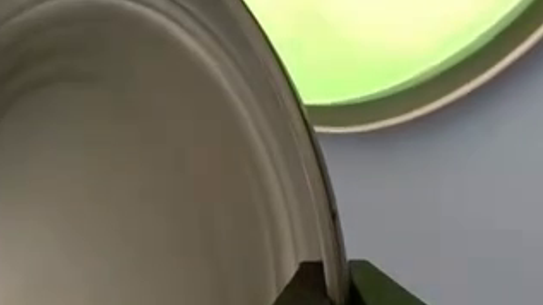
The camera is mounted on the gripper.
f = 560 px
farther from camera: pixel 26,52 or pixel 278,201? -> pixel 26,52
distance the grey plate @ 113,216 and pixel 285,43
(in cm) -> 21.3 centimeters
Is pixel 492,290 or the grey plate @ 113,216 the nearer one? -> the grey plate @ 113,216
